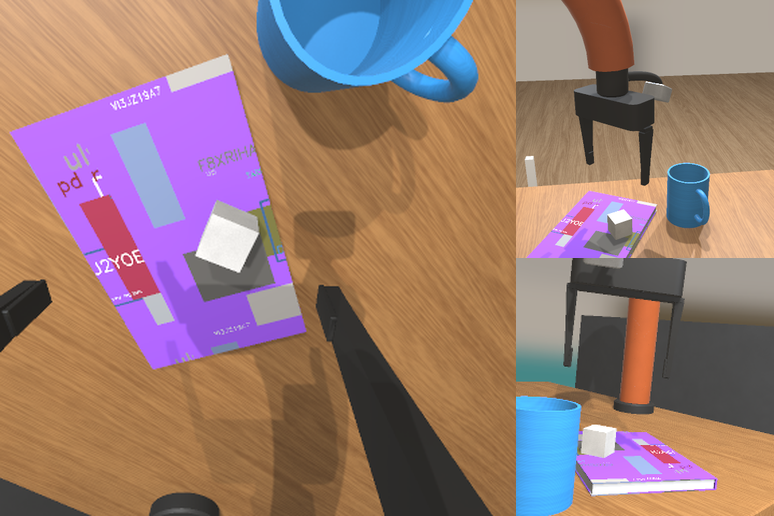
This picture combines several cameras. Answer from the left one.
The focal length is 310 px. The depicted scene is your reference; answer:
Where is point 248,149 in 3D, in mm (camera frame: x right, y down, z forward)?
(-7, -68, 197)

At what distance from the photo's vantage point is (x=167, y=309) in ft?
0.816

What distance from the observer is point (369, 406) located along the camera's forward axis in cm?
7.6

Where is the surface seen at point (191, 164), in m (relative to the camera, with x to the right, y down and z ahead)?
(-0.043, -0.060, 0.200)

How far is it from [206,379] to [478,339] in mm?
256

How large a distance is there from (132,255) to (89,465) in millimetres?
292

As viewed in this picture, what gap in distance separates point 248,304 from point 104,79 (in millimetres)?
180

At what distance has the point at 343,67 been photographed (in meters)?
0.188

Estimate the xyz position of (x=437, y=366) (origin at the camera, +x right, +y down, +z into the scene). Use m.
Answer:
(0.172, 0.104, 0.305)

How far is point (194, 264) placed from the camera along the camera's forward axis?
232 millimetres

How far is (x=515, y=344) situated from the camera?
0.971 ft

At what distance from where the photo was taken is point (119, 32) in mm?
179

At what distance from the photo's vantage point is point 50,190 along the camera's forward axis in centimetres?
20.3

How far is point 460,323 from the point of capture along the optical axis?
28.2cm

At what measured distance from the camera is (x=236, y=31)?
18.1 cm

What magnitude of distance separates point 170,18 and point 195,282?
0.167 metres
